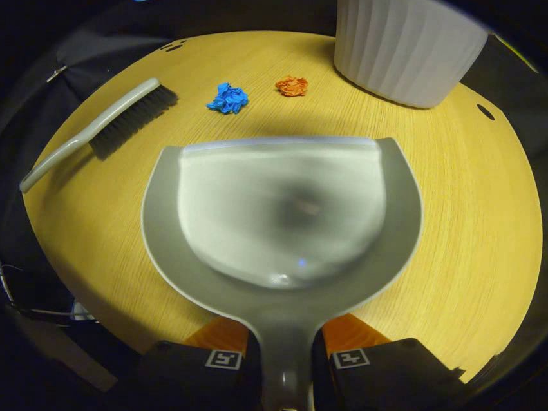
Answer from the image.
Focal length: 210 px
Q1. farther from camera: the point at 266,60 than the point at 149,113? Yes or no?
A1. yes

Q2. Distance to the point at 265,65 exceeds distance to the point at 225,352 by how much (inches)?
A2. about 7.5 inches

Q3. Out of the point at 322,212 and the point at 196,288, which one is the farther away?
A3. the point at 322,212

